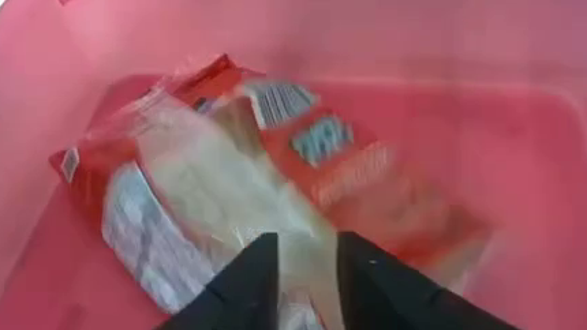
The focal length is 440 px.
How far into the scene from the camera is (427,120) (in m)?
0.204

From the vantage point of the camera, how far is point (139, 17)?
0.208m

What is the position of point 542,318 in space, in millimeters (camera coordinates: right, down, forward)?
(82, 51, 149)

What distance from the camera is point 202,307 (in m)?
0.066

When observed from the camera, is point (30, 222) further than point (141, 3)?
No

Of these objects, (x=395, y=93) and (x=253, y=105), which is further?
(x=395, y=93)

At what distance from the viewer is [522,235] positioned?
0.169 meters

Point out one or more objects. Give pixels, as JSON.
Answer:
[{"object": "red-and-clear crinkly snack packet", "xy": [266, 194]}]

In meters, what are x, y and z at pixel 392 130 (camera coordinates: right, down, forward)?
(0.044, -0.016, 0.201)

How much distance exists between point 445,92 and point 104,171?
154 mm

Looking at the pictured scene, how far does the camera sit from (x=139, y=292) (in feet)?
0.509

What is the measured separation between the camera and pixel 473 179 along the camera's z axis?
185 millimetres

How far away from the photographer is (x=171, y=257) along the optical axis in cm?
13.3

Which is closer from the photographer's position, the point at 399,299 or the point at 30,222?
the point at 399,299

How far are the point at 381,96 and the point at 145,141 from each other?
0.113 m

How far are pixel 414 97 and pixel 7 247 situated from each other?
184 millimetres

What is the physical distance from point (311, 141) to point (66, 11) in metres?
0.119

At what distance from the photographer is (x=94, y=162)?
15.6 cm
